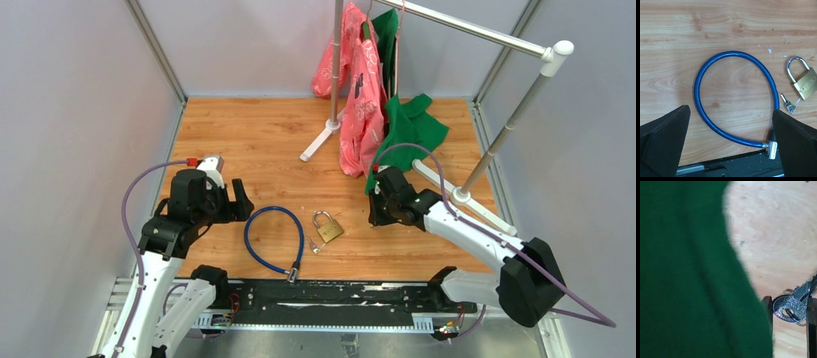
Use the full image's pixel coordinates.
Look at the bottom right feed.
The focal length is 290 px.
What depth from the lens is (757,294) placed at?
0.728 ft

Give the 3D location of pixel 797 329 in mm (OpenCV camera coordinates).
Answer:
(52, 47, 219)

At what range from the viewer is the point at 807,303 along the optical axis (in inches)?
5.14

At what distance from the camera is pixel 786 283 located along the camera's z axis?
209 millimetres

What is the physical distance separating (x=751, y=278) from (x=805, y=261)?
0.147 ft

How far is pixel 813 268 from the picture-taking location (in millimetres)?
197

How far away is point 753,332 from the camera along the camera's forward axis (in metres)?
0.097

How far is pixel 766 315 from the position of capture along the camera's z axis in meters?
0.114

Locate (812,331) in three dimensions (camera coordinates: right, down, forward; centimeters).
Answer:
(2.8, 2.1, 9.6)

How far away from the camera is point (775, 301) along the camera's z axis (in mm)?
143

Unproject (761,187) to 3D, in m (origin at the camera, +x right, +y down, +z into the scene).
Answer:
(0.022, -0.054, 0.193)

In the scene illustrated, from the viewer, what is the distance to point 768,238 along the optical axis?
8.00 inches

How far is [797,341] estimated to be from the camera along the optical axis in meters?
0.222

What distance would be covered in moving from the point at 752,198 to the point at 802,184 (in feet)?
0.118
